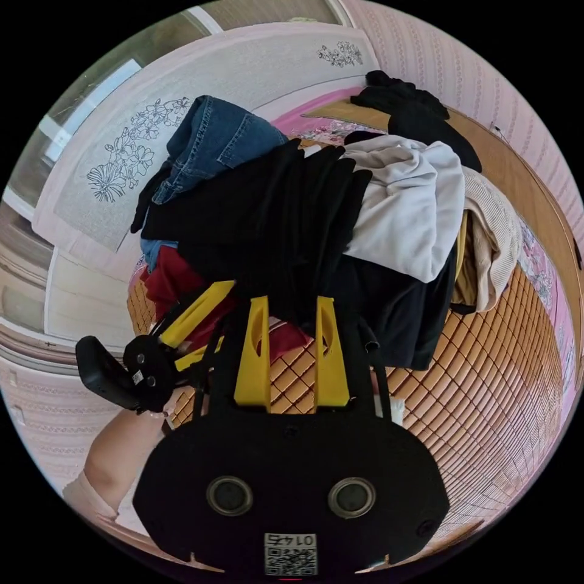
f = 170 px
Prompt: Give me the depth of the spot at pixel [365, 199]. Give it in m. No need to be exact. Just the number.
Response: 0.11

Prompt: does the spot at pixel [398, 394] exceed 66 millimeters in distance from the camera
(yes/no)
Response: Yes

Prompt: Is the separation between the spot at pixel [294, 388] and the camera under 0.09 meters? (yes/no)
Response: No

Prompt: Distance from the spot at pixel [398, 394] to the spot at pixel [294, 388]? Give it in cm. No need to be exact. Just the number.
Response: 13

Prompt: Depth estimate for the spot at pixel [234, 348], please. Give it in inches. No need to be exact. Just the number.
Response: 3

